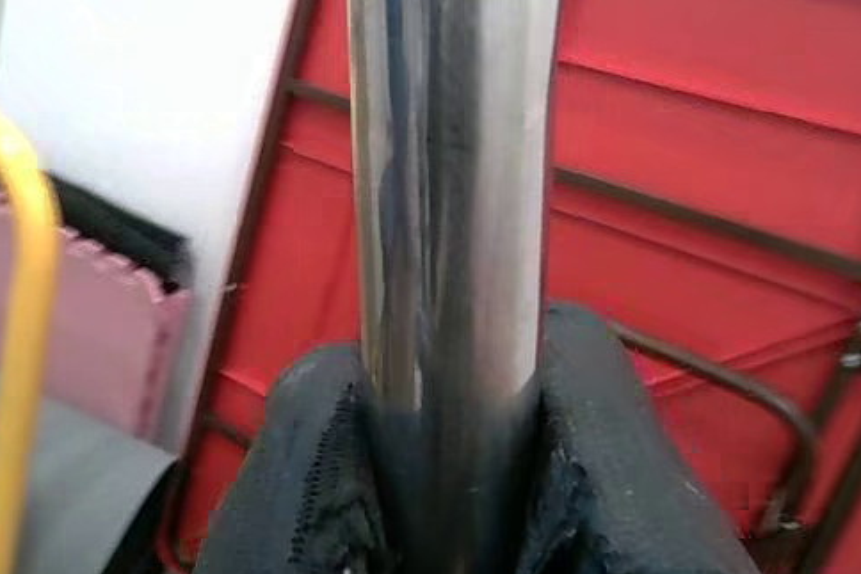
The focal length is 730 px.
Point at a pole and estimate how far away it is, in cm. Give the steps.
Position in the image: (482, 134)
Edge pixels: (363, 310), (539, 310)
Span in pixels = 539 - 363 = 176 px
Real span ~ 1.6 cm
Depth = focal length * real span / span in pixels = 730 * 1.6 / 176 = 6.6 cm
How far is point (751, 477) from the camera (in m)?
0.627
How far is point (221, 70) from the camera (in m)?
0.935
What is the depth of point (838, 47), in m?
0.578
